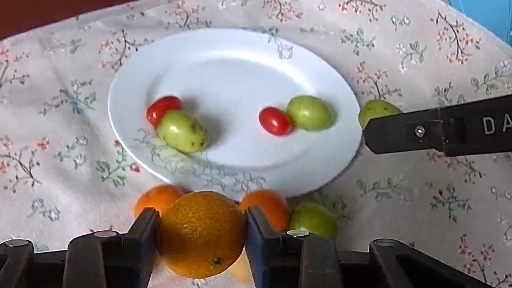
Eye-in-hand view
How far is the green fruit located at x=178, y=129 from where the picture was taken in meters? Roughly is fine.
0.28 m

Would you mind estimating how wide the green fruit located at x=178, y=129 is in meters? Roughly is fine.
0.04 m

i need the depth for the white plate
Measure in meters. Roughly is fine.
0.37 m

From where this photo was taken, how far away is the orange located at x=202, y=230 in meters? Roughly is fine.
0.13 m

